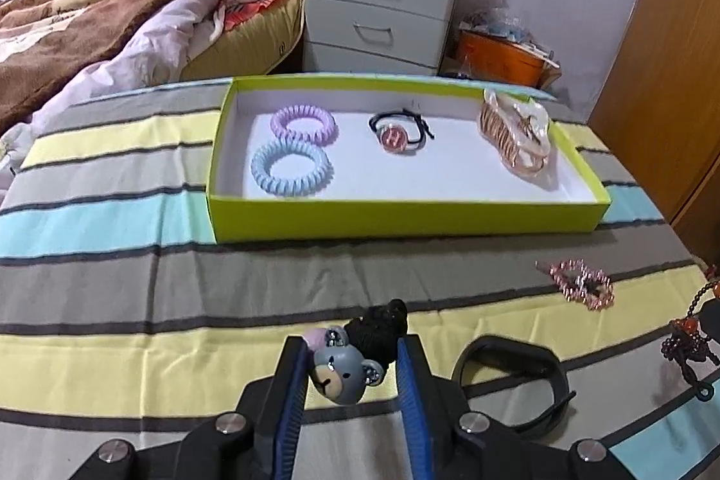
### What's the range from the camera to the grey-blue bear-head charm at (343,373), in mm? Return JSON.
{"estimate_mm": 109}

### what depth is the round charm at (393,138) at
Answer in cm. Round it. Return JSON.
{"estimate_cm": 28}

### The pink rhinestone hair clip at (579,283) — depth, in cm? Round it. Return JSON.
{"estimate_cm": 22}

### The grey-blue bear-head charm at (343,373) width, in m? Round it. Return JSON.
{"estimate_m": 0.02}

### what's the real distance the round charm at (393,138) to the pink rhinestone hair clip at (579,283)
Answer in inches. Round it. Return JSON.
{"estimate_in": 7}

